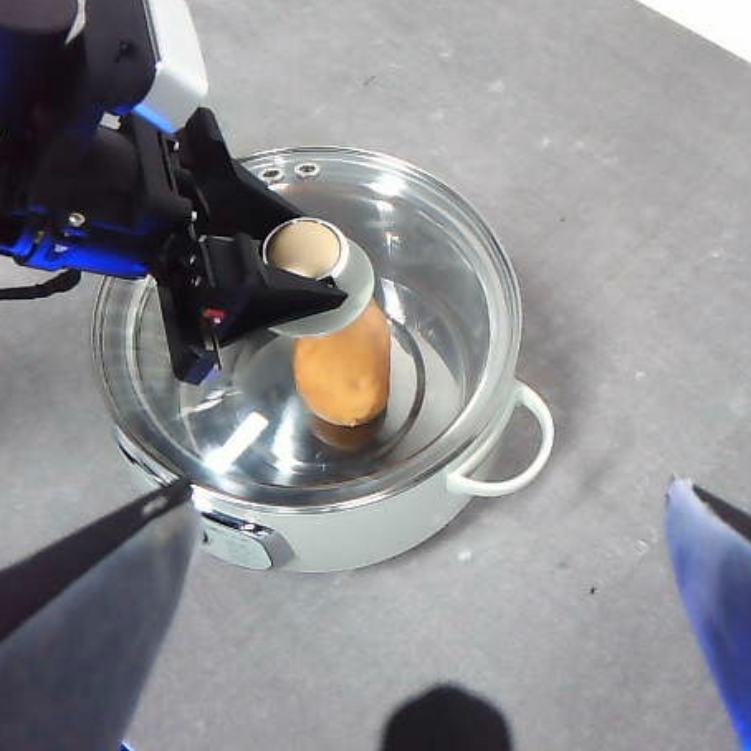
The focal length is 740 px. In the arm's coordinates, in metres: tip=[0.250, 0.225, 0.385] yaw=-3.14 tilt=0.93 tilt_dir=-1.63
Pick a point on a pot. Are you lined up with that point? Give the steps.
Pot: at (391, 521)
Where the gripper would land if lowered straight down: (372, 724)
Error right in the image ≈ 0.002 m
Error up in the image ≈ 0.089 m
Image right, in the arm's axes = (cos(yaw), sin(yaw)) = (cos(-3.14), sin(-3.14)) = (-1.000, -0.002)
Image up, in the arm's axes = (-sin(yaw), cos(yaw)) = (0.002, -1.000)
Move = error right × image right + error up × image up = 0.002 × (-1.000, -0.002) + 0.089 × (0.002, -1.000) = (-0.002, -0.089) m
Goal = tip + move = (0.250, 0.225) + (-0.002, -0.089) = (0.248, 0.136) m
Distance to move = √((-0.002)² + (-0.089)²) = 0.089 m
Lined up (within 0.02 m)? 0.089 ≥ 0.02, so no
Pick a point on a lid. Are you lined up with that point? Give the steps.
Lid: at (439, 273)
Where the gripper would land if lowered straight down: (372, 724)
Error right in the image ≈ 0.026 m
Error up in the image ≈ 0.256 m
Image right, in the arm's axes = (cos(yaw), sin(yaw)) = (cos(-3.14), sin(-3.14)) = (-1.000, -0.002)
Image up, in the arm's axes = (-sin(yaw), cos(yaw)) = (0.002, -1.000)
Move = error right × image right + error up × image up = 0.026 × (-1.000, -0.002) + 0.256 × (0.002, -1.000) = (-0.025, -0.256) m
Goal = tip + move = (0.250, 0.225) + (-0.025, -0.256) = (0.225, -0.031) m
Distance to move = √((-0.025)² + (-0.256)²) = 0.257 m
Lined up (within 0.02 m)? 0.257 ≥ 0.02, so no
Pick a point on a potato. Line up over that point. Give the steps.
Potato: at (343, 373)
Where the gripper would land if lowered straight down: (372, 724)
Error right in the image ≈ -0.031 m
Error up in the image ≈ 0.177 m
Image right, in the arm's axes = (cos(yaw), sin(yaw)) = (cos(-3.14), sin(-3.14)) = (-1.000, -0.002)
Image up, in the arm's axes = (-sin(yaw), cos(yaw)) = (0.002, -1.000)
Move = error right × image right + error up × image up = -0.031 × (-1.000, -0.002) + 0.177 × (0.002, -1.000) = (0.031, -0.177) m
Goal = tip + move = (0.250, 0.225) + (0.031, -0.177) = (0.281, 0.048) m
Distance to move = √(0.031² + (-0.177)²) = 0.180 m
Lined up before moving (within 0.02 m)? 0.180 ≥ 0.02, so no
